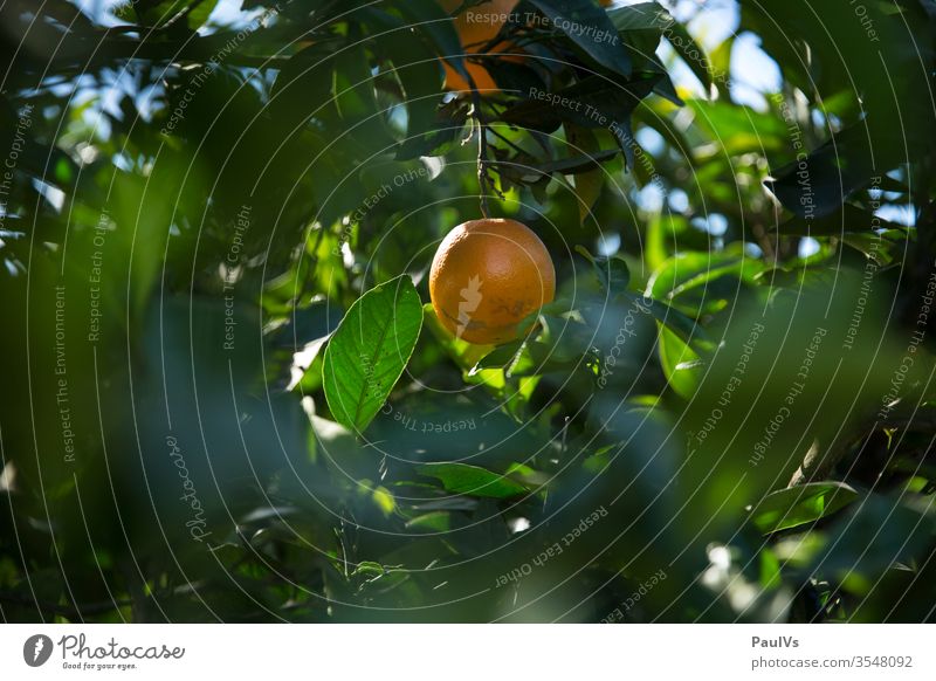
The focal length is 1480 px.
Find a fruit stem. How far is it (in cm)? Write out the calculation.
Pixel: (481, 151)
Edges: (473, 83), (487, 217)
Apparent size = √((487 - 473)² + (217 - 83)²) = 135 px
Physical size ≈ 7.8 cm
Depth = focal length × physical size / apparent size = 1480 × 7.8 / 135 = 85.5 cm
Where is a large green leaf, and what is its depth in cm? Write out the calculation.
Pixel: (371, 351)
Edges: (339, 422), (405, 276)
Apparent size = √((405 - 339)² + (422 - 276)²) = 160 px
Physical size ≈ 8.7 cm
Depth = focal length × physical size / apparent size = 1480 × 8.7 / 160 = 80.5 cm
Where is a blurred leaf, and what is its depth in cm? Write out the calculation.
Pixel: (473, 480)
Edges: (417, 468), (527, 493)
Apparent size = √((527 - 417)² + (493 - 468)²) = 113 px
Physical size ≈ 6.4 cm
Depth = focal length × physical size / apparent size = 1480 × 6.4 / 113 = 83.8 cm
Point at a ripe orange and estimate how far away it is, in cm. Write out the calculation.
Pixel: (489, 279)
Edges: (445, 327), (534, 233)
Apparent size = √((534 - 445)² + (327 - 233)²) = 129 px
Physical size ≈ 7.5 cm
Depth = focal length × physical size / apparent size = 1480 × 7.5 / 129 = 86.0 cm
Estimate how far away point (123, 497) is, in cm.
84.6
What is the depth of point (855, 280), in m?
0.910
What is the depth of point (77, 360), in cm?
84.1
